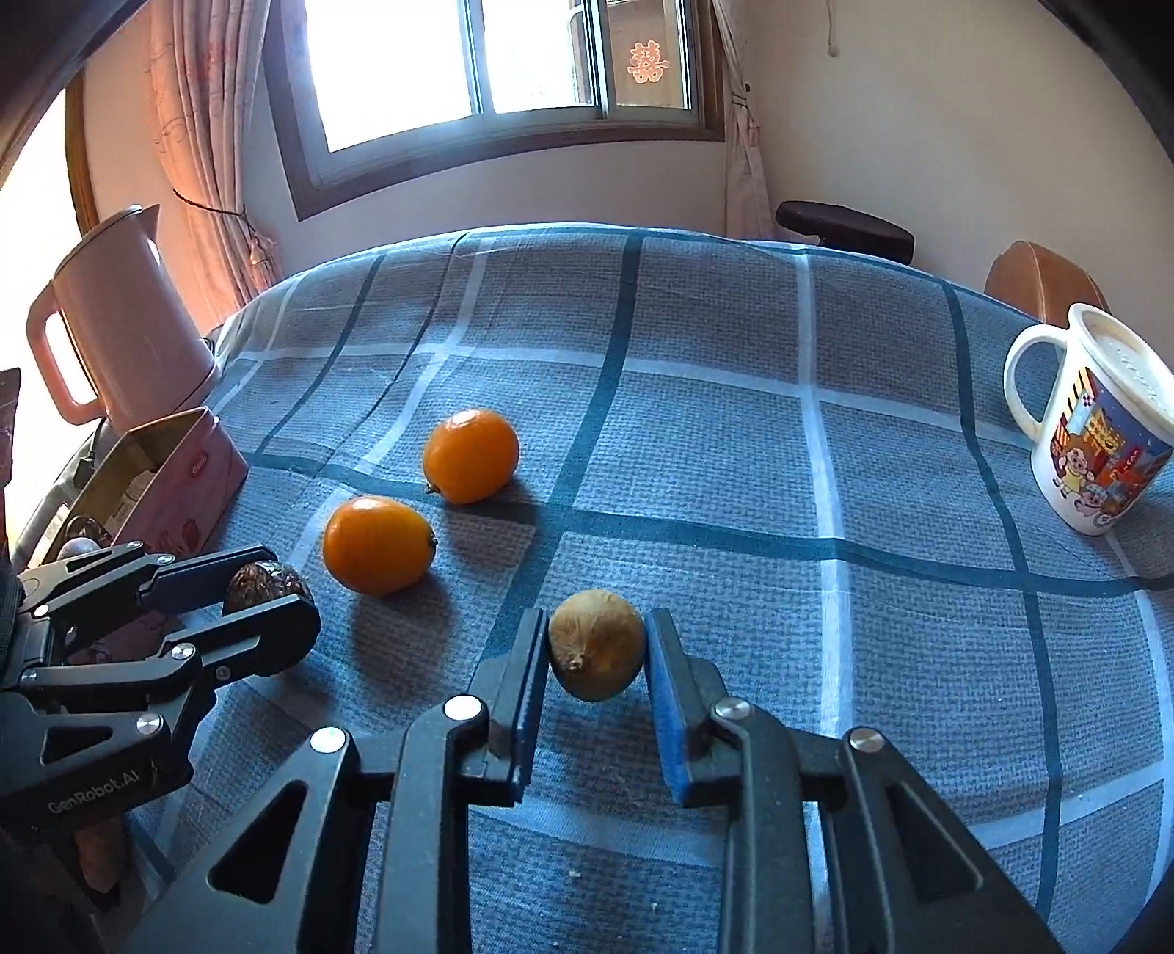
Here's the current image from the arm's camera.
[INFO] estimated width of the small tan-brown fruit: 0.024 metres
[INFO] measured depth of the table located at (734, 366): 0.223 metres
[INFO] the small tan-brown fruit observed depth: 0.105 metres
